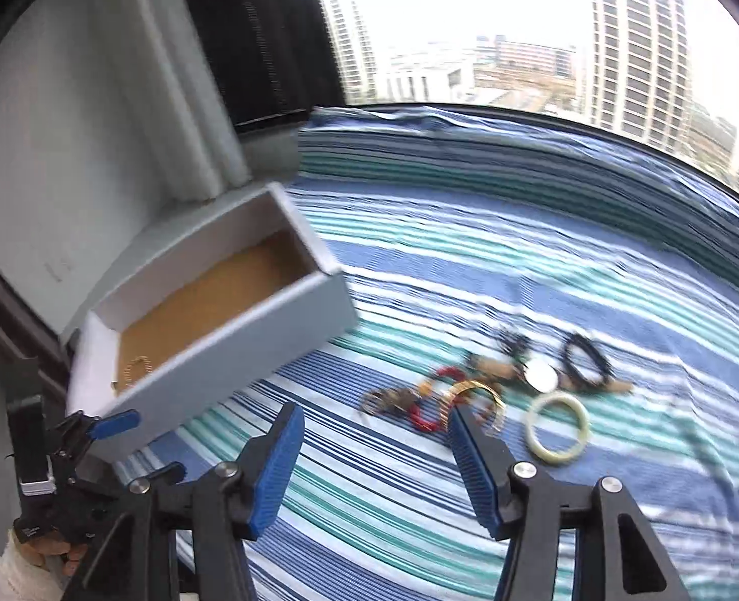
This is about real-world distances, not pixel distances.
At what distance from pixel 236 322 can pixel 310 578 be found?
0.927ft

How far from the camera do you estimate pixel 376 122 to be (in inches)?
23.51

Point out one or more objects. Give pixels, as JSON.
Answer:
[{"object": "green bangle", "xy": [557, 428]}, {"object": "dark bracelet", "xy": [587, 365]}]

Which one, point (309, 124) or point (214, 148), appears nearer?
point (309, 124)

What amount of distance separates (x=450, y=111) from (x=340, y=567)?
30.98 inches

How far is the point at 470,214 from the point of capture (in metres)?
0.515

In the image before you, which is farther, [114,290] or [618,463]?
[114,290]

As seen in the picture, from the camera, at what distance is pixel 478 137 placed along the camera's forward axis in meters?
0.495

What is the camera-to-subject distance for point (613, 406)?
0.855ft

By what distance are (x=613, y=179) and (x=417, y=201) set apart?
15.00 inches

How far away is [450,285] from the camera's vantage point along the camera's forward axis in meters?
0.420

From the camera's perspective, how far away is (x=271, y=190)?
0.508m

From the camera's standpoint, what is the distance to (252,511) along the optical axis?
0.061 m

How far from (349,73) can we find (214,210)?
0.511 meters

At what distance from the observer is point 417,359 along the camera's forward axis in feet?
1.172

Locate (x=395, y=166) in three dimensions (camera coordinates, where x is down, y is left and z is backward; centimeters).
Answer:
(-28.1, -5.2, -60.8)

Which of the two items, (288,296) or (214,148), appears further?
(214,148)

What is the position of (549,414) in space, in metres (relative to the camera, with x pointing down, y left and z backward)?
(0.120, -0.195, -0.279)
